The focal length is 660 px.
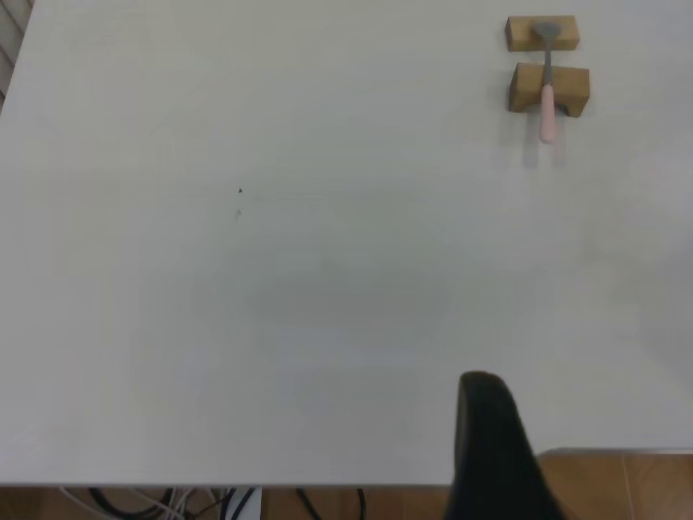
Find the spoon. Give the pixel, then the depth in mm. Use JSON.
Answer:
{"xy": [547, 96], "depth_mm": 572}

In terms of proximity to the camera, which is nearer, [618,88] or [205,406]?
[205,406]

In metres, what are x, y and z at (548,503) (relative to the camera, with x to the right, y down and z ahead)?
(0.024, 0.029, 0.084)

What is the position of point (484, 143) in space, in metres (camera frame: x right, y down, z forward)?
(0.116, -0.111, 0.592)

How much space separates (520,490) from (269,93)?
575 mm

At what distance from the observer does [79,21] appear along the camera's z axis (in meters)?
0.663

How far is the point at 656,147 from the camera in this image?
58.8 centimetres

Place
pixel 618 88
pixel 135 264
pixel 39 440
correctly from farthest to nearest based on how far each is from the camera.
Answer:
pixel 618 88 → pixel 135 264 → pixel 39 440

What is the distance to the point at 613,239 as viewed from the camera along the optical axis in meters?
0.546

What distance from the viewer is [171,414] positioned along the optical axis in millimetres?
482

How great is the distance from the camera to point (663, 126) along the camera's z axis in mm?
599

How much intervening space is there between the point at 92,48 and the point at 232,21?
0.136m

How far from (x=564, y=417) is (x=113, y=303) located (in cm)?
35.1

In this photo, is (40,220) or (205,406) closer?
(205,406)

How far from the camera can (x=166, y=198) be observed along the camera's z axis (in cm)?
56.6

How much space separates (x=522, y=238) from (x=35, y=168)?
42.1cm

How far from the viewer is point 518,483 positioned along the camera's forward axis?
8.8 cm

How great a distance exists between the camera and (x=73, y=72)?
632 mm
